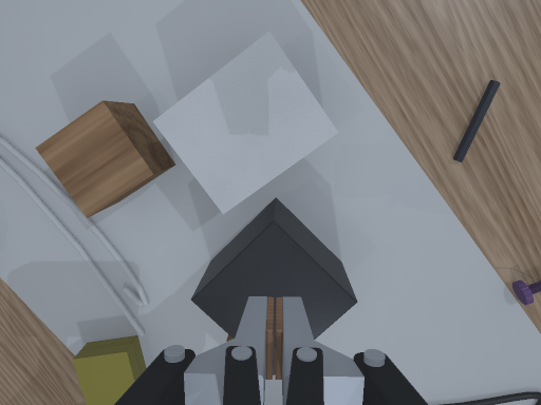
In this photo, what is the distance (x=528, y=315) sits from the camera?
25.4 cm

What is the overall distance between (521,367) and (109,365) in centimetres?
25.9

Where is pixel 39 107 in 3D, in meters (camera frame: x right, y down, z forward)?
(-0.134, -0.056, 0.237)

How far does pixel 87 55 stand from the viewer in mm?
230

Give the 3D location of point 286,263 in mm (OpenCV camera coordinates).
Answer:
(8, 29, 191)

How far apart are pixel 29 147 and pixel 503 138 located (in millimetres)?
277

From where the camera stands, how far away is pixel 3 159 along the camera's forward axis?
0.796ft

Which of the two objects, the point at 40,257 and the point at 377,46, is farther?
the point at 40,257

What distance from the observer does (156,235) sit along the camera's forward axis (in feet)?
0.821

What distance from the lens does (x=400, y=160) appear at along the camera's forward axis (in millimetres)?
236

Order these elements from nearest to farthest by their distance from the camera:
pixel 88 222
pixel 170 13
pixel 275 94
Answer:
pixel 275 94 → pixel 170 13 → pixel 88 222

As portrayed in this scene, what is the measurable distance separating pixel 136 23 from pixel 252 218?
12.8 cm

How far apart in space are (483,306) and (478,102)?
0.124 metres

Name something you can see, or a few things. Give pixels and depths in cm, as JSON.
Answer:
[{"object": "block", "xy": [246, 123], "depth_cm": 17.9}, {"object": "cube", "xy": [275, 273], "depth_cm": 19.2}]

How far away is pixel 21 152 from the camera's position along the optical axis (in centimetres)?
24.3

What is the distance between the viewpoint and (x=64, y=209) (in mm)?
249

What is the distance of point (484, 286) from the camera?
0.250 meters

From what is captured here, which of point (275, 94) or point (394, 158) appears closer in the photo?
point (275, 94)
